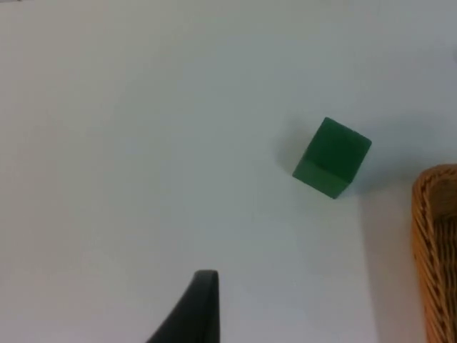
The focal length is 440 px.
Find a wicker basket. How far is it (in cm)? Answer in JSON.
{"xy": [433, 192], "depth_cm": 38.5}
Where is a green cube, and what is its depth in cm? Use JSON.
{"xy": [330, 162], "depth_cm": 39.1}
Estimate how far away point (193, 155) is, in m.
0.438
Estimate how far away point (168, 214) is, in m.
0.414
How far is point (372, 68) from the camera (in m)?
0.492
